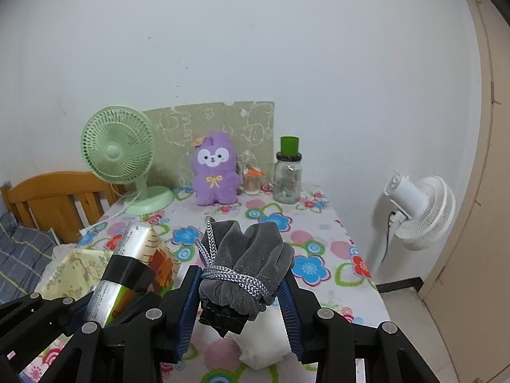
Query: If this photo were rotated 180 degrees, which side of the green desk fan would the grey drawstring pouch be on: right or left?
Result: left
Query: If a robot misplaced the grey drawstring pouch onto the green desk fan's location, which direction in the image fixes it, right or left?
Result: right
Query: For a time-of-flight sensor at the lens, would the green desk fan or the grey drawstring pouch return its echo earlier? Answer the green desk fan or the grey drawstring pouch.
Result: the grey drawstring pouch
